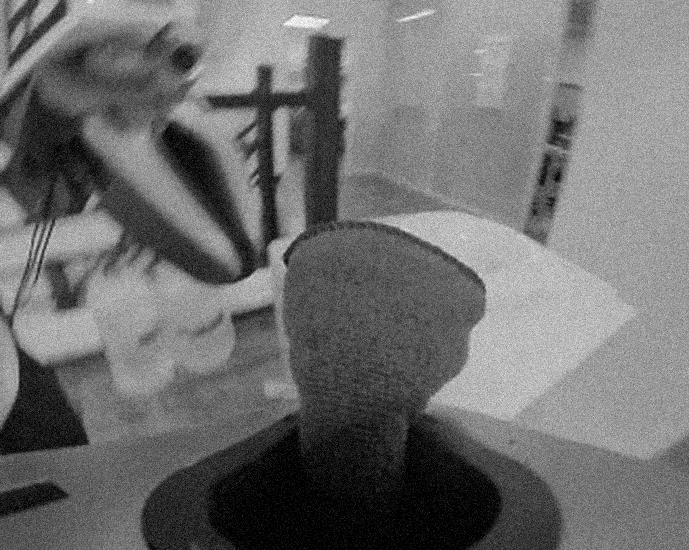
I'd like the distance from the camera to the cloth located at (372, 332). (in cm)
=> Around 7.8 cm
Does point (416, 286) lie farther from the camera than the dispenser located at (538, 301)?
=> No
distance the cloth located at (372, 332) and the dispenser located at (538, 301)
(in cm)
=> Around 21.6 cm
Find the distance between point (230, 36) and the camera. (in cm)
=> Around 340.6 cm
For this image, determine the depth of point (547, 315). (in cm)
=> Around 22.5 cm
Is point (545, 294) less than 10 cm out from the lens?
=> No
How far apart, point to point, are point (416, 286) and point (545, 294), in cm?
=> Around 21.3 cm
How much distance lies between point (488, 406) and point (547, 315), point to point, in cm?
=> Around 10.5 cm
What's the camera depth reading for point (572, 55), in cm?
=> Around 331.7 cm
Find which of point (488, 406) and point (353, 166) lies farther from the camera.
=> Point (353, 166)
